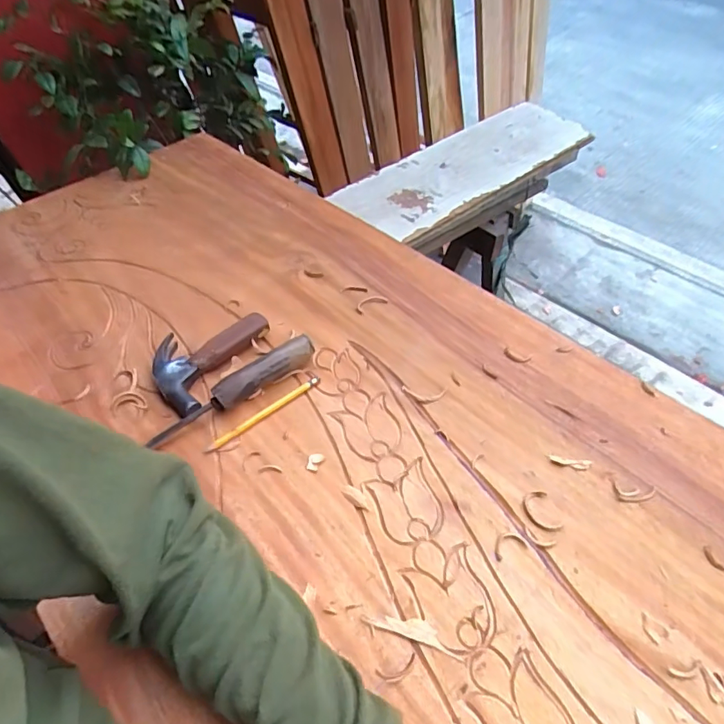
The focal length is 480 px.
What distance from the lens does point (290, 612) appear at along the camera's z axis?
1.080 ft

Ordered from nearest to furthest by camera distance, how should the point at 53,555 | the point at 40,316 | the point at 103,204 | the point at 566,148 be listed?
the point at 53,555
the point at 40,316
the point at 103,204
the point at 566,148

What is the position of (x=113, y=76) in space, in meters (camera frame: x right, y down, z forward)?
(-0.472, -0.540, 0.915)

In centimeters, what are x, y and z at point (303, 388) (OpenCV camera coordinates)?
(-6.7, 3.0, 54.4)

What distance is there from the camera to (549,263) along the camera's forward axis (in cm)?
223.5

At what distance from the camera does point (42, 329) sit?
2.035ft

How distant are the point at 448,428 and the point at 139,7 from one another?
0.928 meters

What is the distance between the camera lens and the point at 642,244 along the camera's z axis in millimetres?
2171

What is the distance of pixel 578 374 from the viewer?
1.798 ft

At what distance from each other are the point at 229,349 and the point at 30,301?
313mm

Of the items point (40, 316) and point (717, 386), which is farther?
point (717, 386)

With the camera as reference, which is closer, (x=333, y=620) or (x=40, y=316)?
(x=333, y=620)

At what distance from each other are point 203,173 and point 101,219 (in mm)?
194

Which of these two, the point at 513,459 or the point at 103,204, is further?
the point at 103,204

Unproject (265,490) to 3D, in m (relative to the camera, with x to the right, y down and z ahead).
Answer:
(-0.095, 0.126, 0.468)

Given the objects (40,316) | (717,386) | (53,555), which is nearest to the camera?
(53,555)

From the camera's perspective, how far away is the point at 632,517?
441 millimetres

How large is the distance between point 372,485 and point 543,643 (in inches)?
7.50

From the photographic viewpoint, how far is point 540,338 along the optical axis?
1.921 ft

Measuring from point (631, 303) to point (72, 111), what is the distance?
2020 millimetres

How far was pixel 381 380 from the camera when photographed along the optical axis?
1.808ft

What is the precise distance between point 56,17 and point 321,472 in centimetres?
95.9

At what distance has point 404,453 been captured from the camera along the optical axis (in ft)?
1.613
